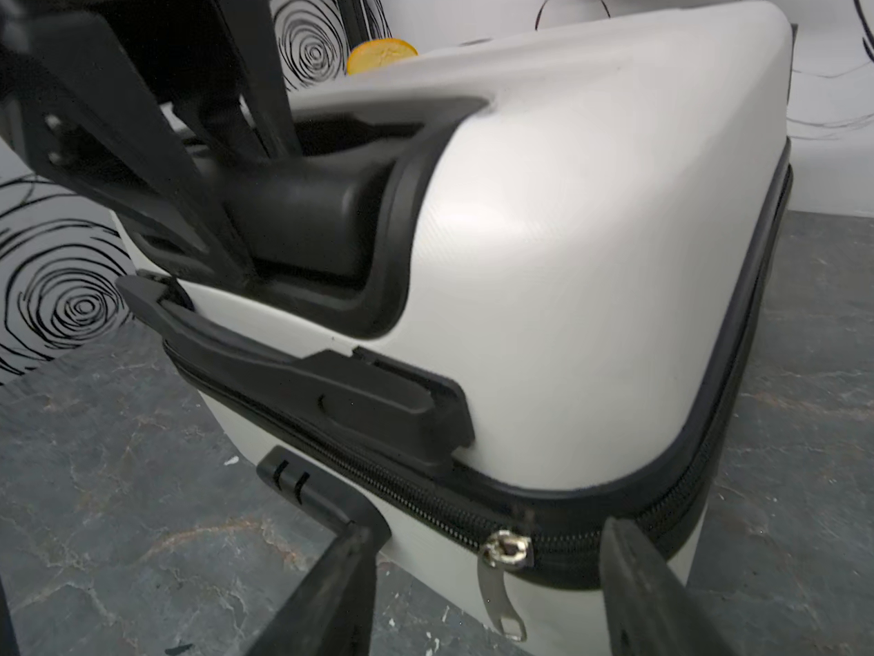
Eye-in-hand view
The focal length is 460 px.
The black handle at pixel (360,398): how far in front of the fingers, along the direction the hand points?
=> 4.2 cm
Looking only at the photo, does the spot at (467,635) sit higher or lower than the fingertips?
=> Lower
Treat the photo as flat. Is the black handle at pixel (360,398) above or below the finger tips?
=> Above
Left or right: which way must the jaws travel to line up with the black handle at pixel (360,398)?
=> Left
